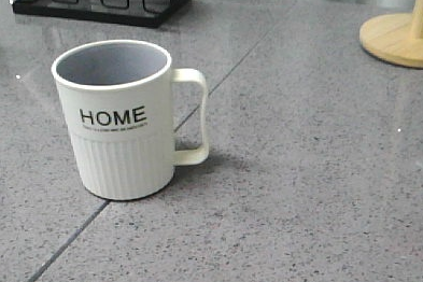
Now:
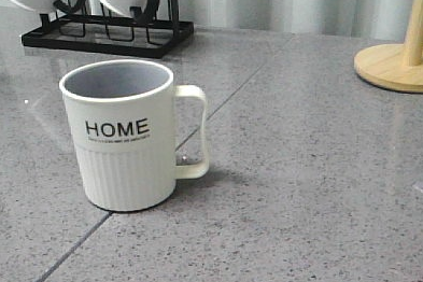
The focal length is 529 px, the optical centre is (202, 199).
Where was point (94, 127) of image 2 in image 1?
[88, 115]
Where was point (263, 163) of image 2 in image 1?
[264, 146]
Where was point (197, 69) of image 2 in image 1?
[195, 40]
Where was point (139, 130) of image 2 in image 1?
[136, 119]
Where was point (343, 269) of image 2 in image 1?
[347, 264]
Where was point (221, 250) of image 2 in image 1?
[221, 242]
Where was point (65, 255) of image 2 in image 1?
[61, 248]
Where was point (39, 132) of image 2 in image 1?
[32, 111]
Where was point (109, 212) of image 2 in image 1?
[106, 201]
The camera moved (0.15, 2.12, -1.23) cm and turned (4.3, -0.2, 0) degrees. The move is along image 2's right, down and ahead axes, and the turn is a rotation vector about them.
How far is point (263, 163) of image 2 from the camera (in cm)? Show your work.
Match in image 1: (264, 146)
Lens distortion: small
Without the rotation = (264, 146) rotated by (-4.3, 0.2, 0) degrees = (266, 186)
Parallax in y = 186 - 163 = 23 px
Pixels from centre = 186 - 199 = -13 px
Depth = (focal length × move down - pixels from centre × move ahead) / parallax = (529 × 2.12 - (-13) × (-1.23)) / 23 = (1121.48 - 15.99) / 23 = 1105.49 / 23 = 48.1 cm
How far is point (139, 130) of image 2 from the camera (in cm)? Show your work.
Match in image 1: (136, 119)
Lens distortion: small
Without the rotation = (136, 119) rotated by (-4.3, 0.2, 0) degrees = (138, 159)
Parallax in y = 159 - 130 = 29 px
Pixels from centre = 159 - 199 = -40 px
Depth = (focal length × move down - pixels from centre × move ahead) / parallax = (529 × 2.12 - (-40) × (-1.23)) / 29 = (1121.48 - 49.2) / 29 = 1072.28 / 29 = 37.0 cm
